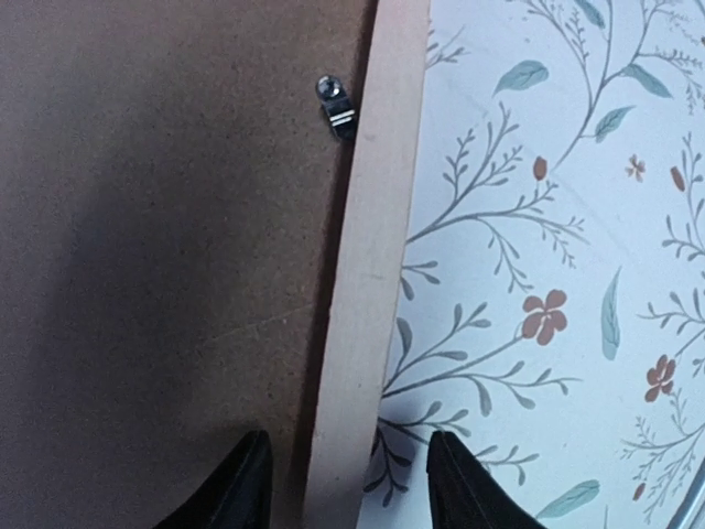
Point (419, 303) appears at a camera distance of 4.3 inches.
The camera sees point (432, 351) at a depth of 4.2 inches.
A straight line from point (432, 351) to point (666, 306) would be 3.8 inches long.
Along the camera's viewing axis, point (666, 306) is 4.2 inches out.
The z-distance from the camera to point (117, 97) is 4.1 inches.
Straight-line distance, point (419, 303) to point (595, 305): 2.4 inches.
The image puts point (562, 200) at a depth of 4.3 inches.
